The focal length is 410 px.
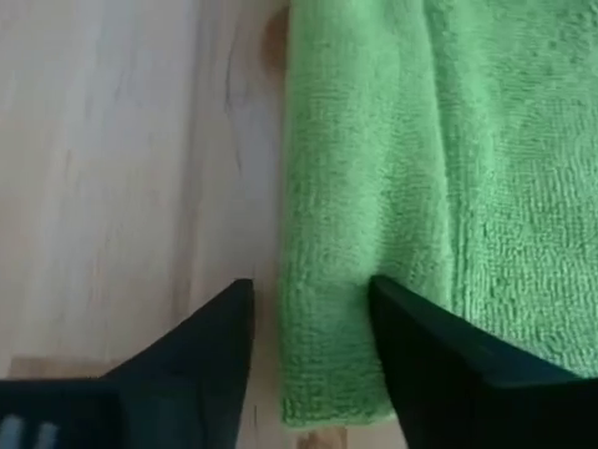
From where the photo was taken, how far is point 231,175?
0.344 feet

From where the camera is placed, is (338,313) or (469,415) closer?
(469,415)

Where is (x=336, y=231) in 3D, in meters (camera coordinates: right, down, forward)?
(0.009, 0.002, 0.099)

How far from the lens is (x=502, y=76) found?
0.392 feet

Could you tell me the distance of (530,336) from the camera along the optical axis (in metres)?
0.106

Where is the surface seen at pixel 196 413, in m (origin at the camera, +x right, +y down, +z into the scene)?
(-0.015, 0.027, 0.056)

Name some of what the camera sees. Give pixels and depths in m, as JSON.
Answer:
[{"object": "green towel", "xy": [327, 327], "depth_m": 0.094}]

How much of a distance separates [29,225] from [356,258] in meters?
0.081

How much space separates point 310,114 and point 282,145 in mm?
11

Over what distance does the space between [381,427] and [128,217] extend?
0.264 ft

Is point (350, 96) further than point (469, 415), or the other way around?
point (350, 96)

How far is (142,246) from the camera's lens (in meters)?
0.098

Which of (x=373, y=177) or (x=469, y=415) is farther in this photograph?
(x=373, y=177)

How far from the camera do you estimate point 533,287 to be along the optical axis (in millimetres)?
108

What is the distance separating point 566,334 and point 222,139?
0.102 meters

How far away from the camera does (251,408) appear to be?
93mm

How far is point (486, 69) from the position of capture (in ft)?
0.391

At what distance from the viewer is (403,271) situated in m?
0.101
